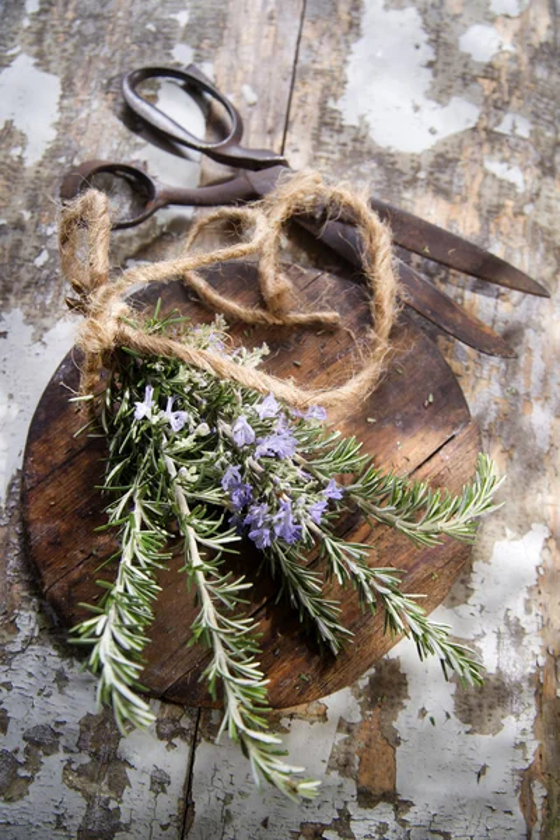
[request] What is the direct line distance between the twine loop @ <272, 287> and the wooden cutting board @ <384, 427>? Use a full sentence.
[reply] distance from the twine loop @ <272, 287> to the wooden cutting board @ <384, 427> is roughly 9.0 cm
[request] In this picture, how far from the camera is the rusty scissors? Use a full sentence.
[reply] The distance between the camera and the rusty scissors comes out to 59.8 cm.
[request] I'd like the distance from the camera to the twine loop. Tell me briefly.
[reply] The twine loop sits 55.3 cm from the camera.
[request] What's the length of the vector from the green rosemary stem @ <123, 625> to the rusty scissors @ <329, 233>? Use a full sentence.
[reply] The distance separating the green rosemary stem @ <123, 625> and the rusty scissors @ <329, 233> is roughly 25.4 cm.
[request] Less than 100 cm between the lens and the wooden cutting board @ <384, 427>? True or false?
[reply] True
